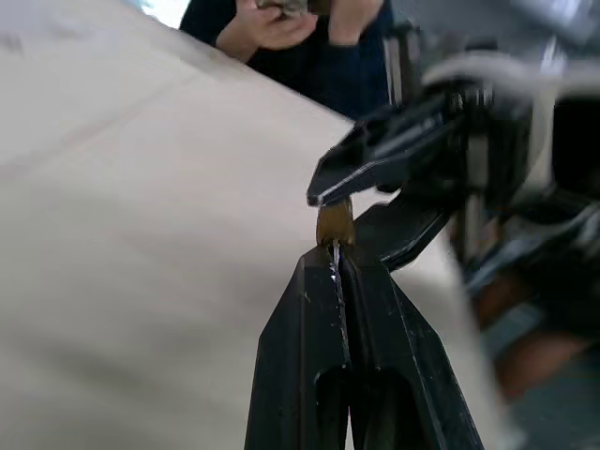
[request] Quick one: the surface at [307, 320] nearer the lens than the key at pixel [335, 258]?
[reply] yes
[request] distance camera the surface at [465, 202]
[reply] The surface at [465, 202] appears at a camera distance of 14.6cm.
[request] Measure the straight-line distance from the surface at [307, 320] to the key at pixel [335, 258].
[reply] The surface at [307, 320] and the key at pixel [335, 258] sit about 2.5cm from each other.
